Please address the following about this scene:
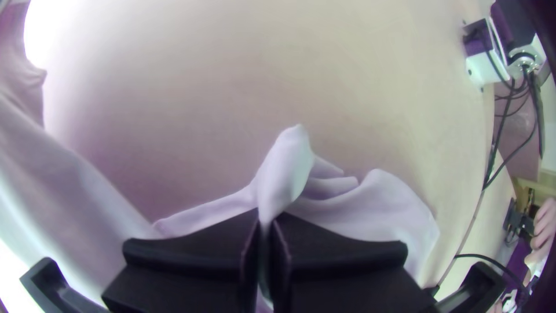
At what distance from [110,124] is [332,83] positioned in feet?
0.589

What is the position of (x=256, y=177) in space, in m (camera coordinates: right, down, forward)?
(-0.005, 0.011, 0.134)

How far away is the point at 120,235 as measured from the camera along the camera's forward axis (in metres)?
0.140

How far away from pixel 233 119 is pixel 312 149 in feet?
0.190

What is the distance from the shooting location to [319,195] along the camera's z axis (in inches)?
5.26

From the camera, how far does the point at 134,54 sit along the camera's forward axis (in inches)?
4.86

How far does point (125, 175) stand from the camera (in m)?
0.135

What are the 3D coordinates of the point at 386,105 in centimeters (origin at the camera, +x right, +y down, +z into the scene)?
(9.6, -4.4, 13.2)

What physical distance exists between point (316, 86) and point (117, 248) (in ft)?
0.743

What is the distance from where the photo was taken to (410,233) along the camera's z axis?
0.444 feet

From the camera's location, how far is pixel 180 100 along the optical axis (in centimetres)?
13.0

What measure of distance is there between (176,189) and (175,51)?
0.345ft

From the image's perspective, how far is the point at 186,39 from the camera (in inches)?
4.88

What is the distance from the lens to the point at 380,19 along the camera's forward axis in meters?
0.122

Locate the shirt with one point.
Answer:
(287,167)
